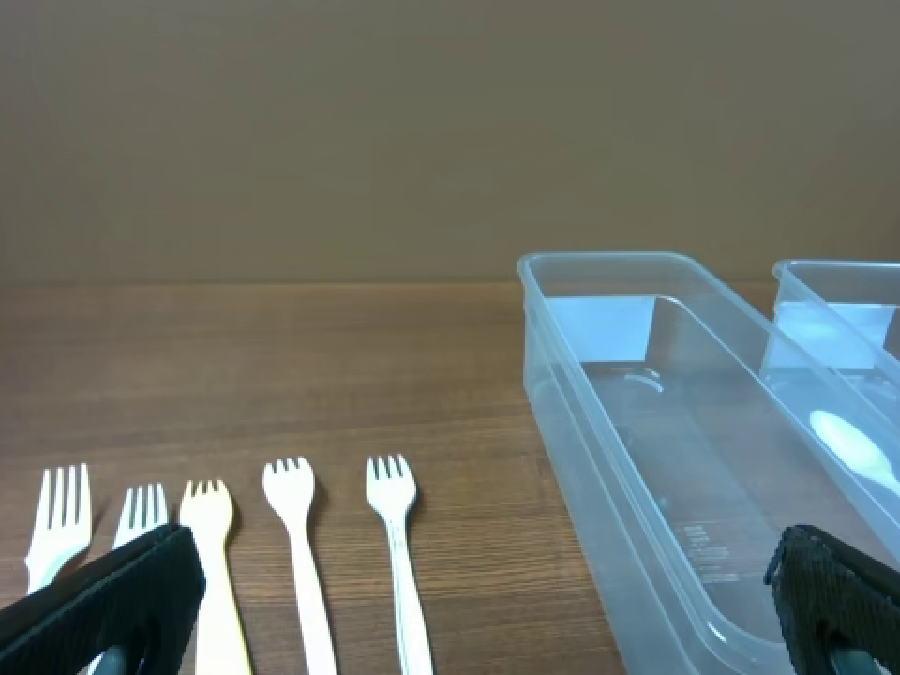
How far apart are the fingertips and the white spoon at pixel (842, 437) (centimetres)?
It's 30.1 centimetres.
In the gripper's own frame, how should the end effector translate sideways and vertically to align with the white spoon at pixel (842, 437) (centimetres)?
Go 19.0 centimetres right and 12.0 centimetres down.
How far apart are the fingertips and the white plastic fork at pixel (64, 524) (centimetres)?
It's 33.3 centimetres.
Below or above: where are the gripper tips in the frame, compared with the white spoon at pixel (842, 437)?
In the frame, the gripper tips are below the white spoon at pixel (842, 437).
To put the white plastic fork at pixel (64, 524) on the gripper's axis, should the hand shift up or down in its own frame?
Move the gripper down.
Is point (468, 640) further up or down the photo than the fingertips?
In the photo, point (468, 640) appears further down.
